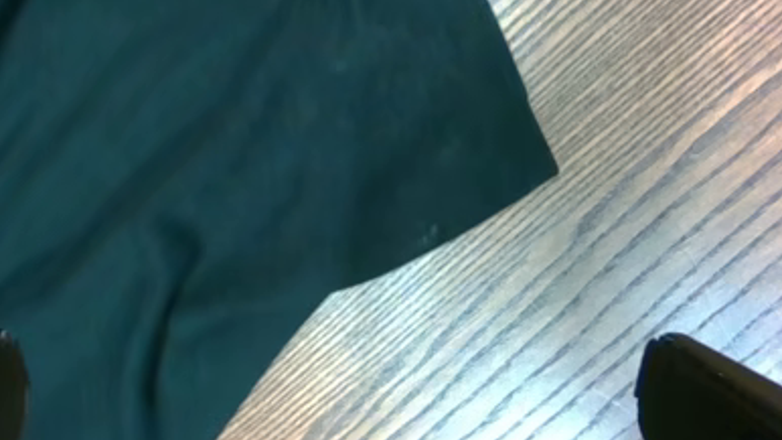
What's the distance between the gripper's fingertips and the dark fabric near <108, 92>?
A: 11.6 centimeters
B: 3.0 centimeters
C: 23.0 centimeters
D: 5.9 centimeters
C
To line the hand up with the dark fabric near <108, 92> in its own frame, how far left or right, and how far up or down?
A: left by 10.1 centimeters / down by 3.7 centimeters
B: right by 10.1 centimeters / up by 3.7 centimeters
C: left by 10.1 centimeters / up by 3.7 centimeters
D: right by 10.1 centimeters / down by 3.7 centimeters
A
